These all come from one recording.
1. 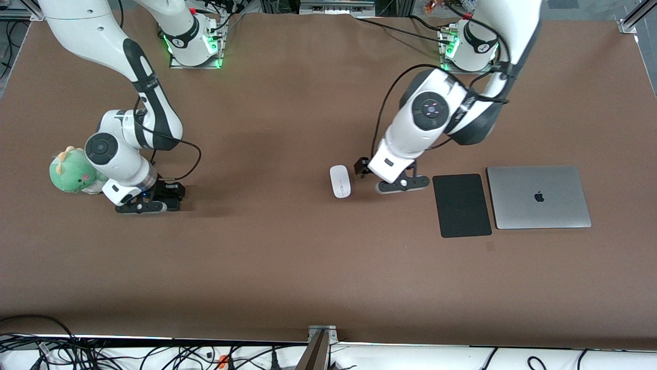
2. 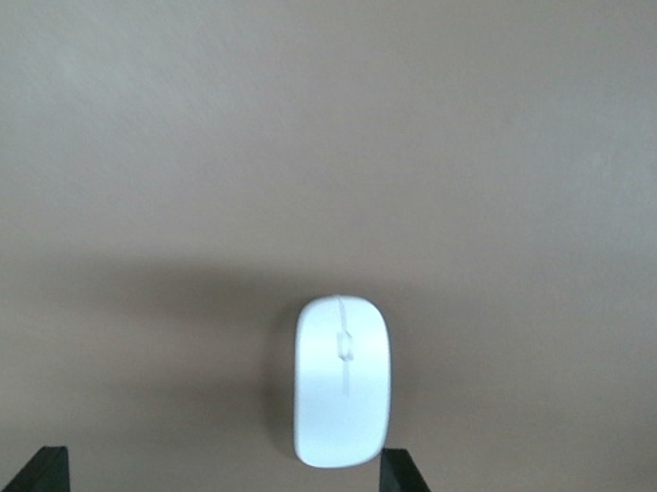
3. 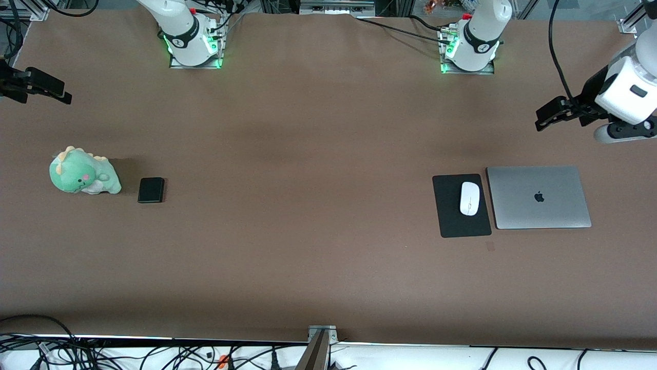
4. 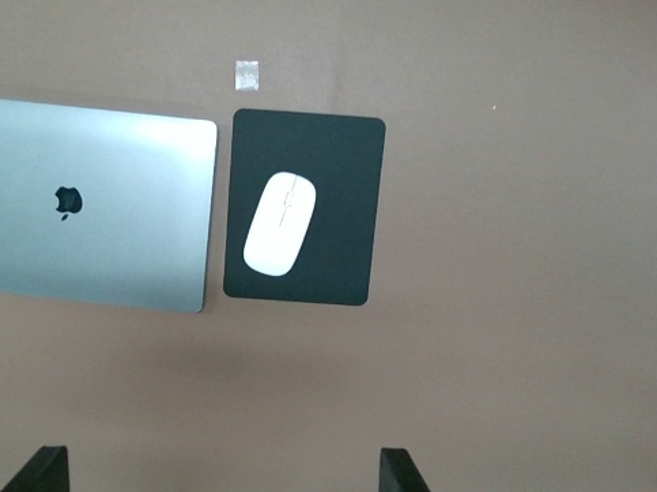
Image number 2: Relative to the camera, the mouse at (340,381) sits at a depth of 0.320m.
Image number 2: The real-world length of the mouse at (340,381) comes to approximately 0.112m.
